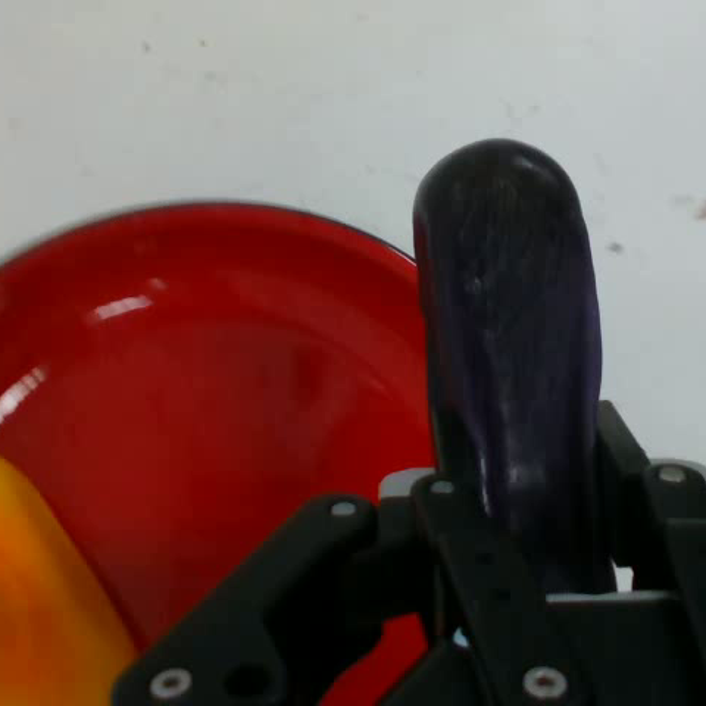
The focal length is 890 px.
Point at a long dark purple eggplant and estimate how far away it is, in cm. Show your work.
Pixel: (500, 231)
Edges: (429, 377), (600, 360)
Size in pixels = √((600 - 429)² + (377 - 360)²) = 172 px
Physical size ≈ 3.5 cm
Distance from the camera = focal length × physical size / size in pixels = 890 × 3.5 / 172 = 18.1 cm
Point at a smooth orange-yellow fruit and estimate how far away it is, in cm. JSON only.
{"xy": [16, 625], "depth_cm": 26.0}
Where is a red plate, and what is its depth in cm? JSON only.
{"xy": [196, 368], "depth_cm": 33.0}
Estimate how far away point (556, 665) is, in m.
0.10
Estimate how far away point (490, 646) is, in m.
0.10
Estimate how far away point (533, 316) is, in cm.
17.7
